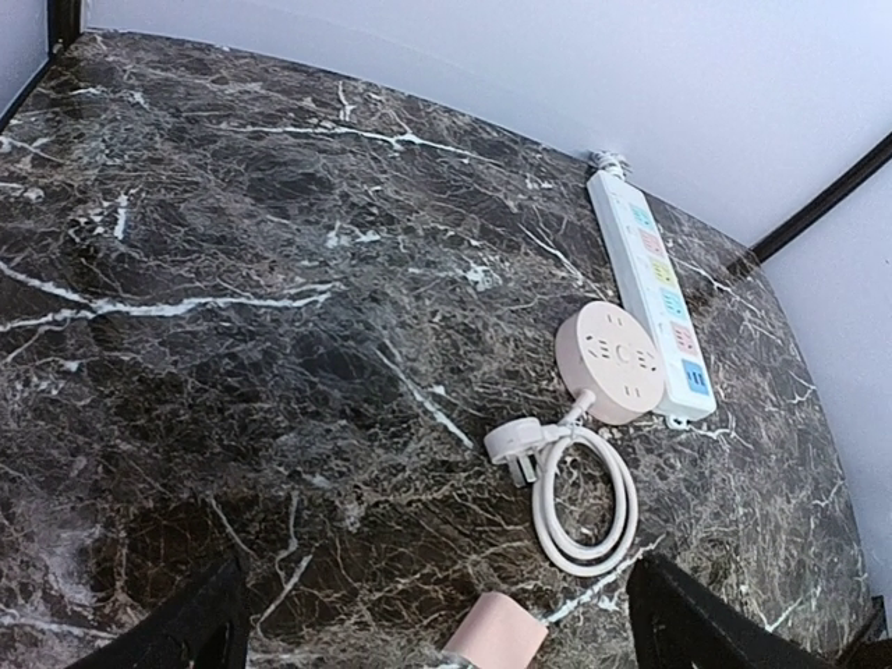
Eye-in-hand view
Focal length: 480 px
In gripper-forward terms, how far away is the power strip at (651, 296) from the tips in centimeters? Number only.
34.8

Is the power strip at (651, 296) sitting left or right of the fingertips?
right

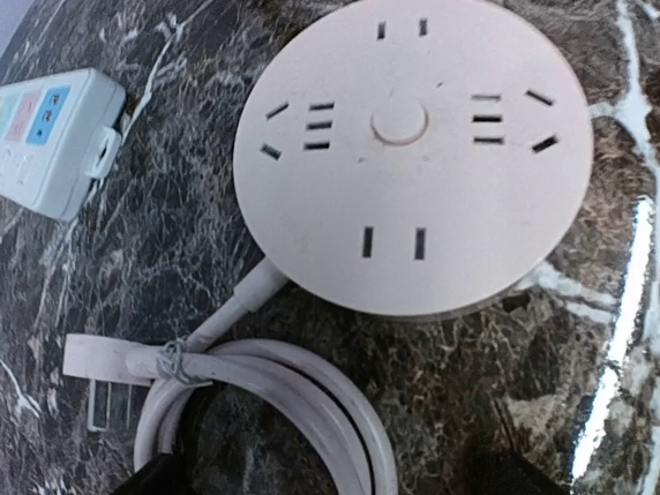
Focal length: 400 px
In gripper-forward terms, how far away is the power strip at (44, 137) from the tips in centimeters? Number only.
11.1

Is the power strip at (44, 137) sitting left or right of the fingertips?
left

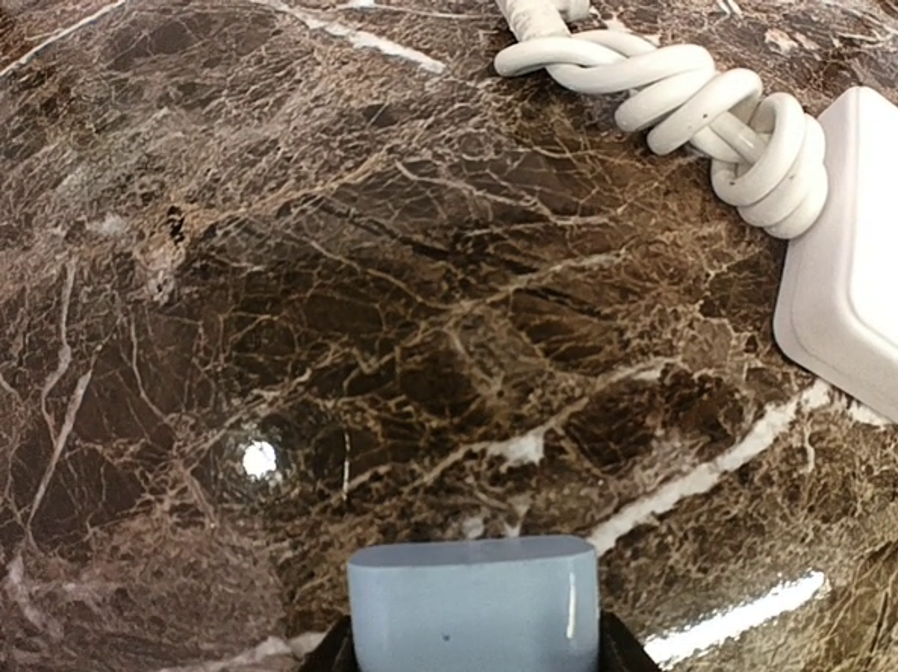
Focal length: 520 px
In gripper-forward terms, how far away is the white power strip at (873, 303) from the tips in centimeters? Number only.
2.0

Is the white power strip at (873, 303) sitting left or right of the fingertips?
right

